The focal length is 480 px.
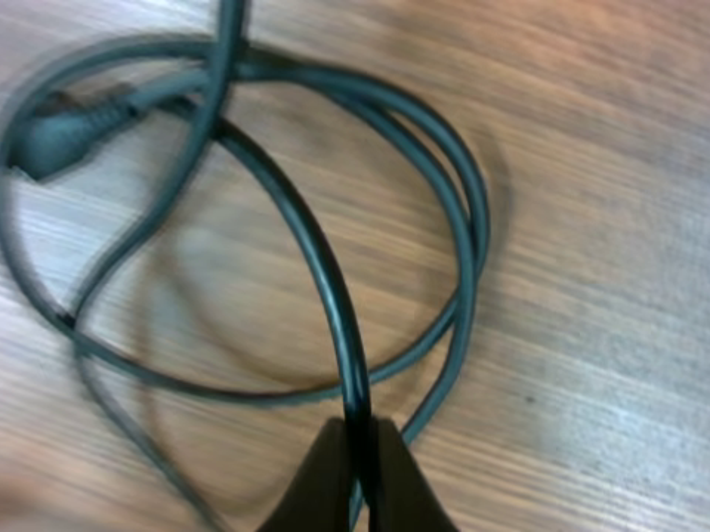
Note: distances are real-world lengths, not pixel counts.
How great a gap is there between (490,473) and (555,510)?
0.108ft

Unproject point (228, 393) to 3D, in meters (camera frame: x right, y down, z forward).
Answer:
(-0.050, 0.051, 0.190)

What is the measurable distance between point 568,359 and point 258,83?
0.134 meters

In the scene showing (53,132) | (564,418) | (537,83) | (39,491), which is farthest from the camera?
(39,491)

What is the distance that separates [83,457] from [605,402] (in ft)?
0.736

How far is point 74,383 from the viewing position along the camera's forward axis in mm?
202

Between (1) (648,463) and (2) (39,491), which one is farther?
(2) (39,491)

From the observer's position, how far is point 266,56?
0.134 m

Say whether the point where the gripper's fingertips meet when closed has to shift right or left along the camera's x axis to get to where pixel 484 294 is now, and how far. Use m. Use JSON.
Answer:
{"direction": "right", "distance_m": 0.041}

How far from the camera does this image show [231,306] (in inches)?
6.81

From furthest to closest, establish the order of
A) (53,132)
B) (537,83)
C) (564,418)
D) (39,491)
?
(39,491) > (564,418) > (53,132) > (537,83)

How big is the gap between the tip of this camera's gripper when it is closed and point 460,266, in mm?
69

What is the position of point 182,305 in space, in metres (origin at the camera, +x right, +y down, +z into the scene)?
(-0.063, 0.014, 0.176)

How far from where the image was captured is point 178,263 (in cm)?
16.9

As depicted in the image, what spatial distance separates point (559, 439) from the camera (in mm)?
177

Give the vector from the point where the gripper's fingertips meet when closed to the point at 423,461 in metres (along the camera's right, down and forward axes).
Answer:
(0.026, 0.044, 0.097)

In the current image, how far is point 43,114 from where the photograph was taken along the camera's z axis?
0.148 m

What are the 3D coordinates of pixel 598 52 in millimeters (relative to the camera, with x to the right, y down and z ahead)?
(63, -55, 122)

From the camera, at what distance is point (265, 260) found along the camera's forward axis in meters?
0.163

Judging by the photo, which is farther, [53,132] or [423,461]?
[423,461]

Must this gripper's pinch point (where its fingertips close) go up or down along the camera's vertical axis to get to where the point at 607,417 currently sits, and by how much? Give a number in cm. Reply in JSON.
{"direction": "down", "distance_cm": 2.0}

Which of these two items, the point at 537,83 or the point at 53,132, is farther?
the point at 53,132

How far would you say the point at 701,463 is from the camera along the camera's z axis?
0.565 feet

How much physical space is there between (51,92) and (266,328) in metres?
0.102

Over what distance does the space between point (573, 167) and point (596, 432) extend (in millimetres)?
100

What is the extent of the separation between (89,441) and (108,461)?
0.013m

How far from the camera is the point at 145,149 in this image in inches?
5.98
